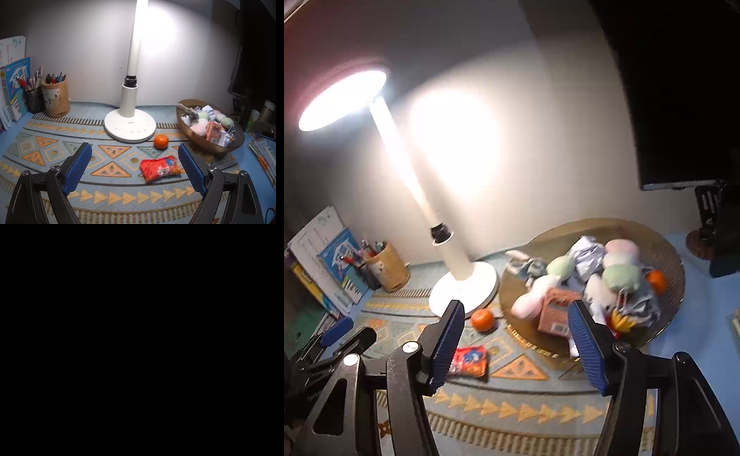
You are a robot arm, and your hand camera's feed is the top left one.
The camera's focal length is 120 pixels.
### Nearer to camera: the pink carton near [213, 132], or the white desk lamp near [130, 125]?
That would be the pink carton.

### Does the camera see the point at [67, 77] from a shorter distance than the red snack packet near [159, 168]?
nope

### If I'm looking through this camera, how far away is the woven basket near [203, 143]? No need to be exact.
The depth is 26 cm.

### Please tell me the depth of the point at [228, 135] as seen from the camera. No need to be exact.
The point at [228, 135] sits about 27 cm away.

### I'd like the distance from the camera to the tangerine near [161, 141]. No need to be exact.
30 cm from the camera.

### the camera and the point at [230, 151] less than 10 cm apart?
nope

